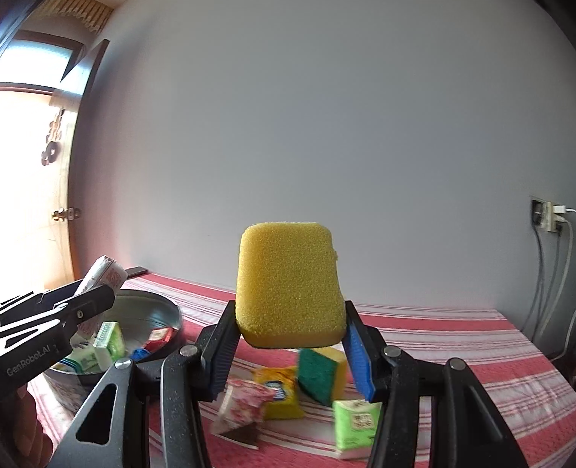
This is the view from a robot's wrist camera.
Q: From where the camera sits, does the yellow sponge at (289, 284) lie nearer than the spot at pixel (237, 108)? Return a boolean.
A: True
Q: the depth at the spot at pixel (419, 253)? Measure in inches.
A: 17.9 in
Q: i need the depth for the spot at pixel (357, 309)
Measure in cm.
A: 47.7 cm
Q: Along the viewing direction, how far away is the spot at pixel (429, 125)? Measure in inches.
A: 16.3 in
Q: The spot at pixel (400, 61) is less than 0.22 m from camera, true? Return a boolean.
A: False
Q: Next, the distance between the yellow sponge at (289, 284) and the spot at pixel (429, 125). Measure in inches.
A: 20.4 in
